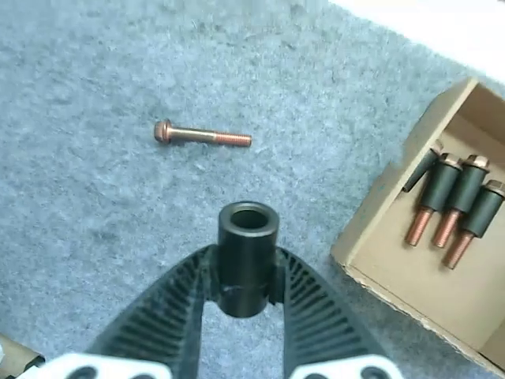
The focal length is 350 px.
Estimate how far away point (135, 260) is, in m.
0.29
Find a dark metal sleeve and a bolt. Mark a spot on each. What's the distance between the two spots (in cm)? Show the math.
Dark metal sleeve: pixel (444, 174), depth ≈ 27.0 cm
Bolt: pixel (166, 133), depth ≈ 27.7 cm
Gap in the image plane ≈ 21.5 cm
Depth gap = 27.7 - 27.0 = 0.7 cm
Total distance = √(gap in the image plane² + depth gap²) = √(21.5² + 0.7²) = 21.5 cm
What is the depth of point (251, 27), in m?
0.29
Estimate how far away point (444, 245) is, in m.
0.28
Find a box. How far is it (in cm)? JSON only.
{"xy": [458, 303], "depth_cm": 28.7}
